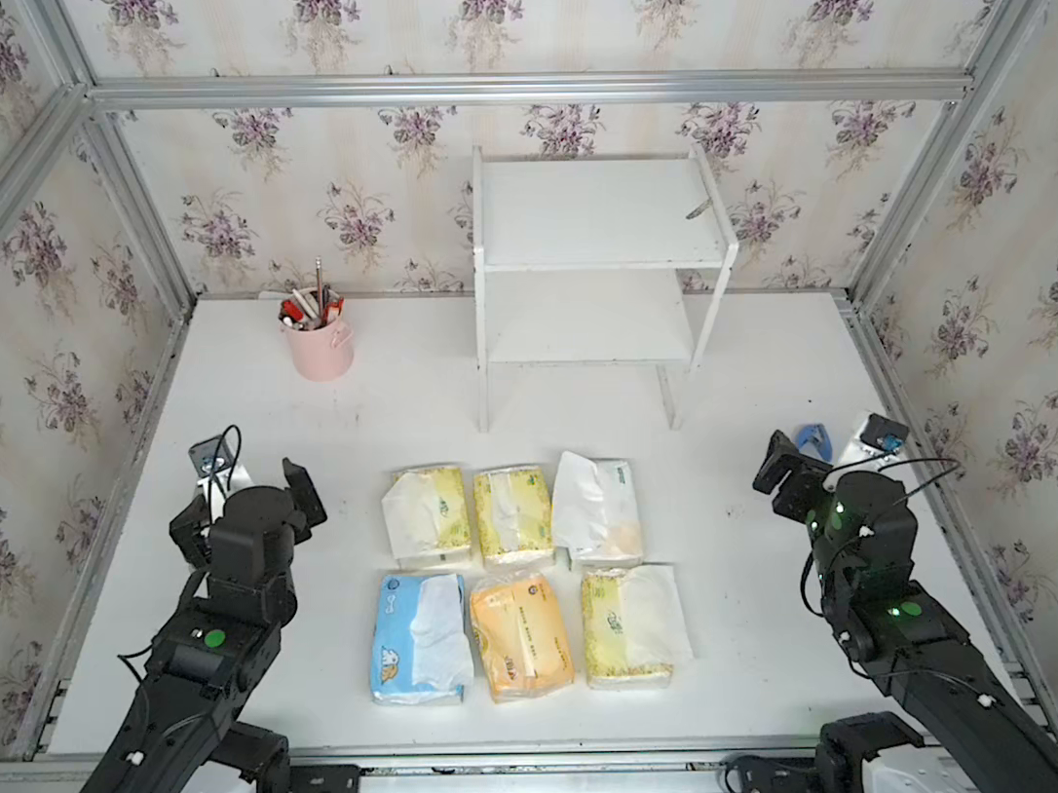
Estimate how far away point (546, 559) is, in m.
0.896
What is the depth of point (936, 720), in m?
0.542
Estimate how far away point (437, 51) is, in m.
0.951
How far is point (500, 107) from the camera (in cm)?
102.1
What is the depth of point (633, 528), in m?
0.904
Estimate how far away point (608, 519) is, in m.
0.911
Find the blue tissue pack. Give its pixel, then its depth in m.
(421, 645), 0.796 m
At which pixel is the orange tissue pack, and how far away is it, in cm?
(518, 621), 84.1 cm
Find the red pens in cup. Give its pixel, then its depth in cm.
(306, 310), 107.1 cm
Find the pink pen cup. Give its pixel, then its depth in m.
(326, 351), 1.057 m
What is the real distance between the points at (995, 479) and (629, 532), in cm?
51.4
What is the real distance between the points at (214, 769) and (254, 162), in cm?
80.0
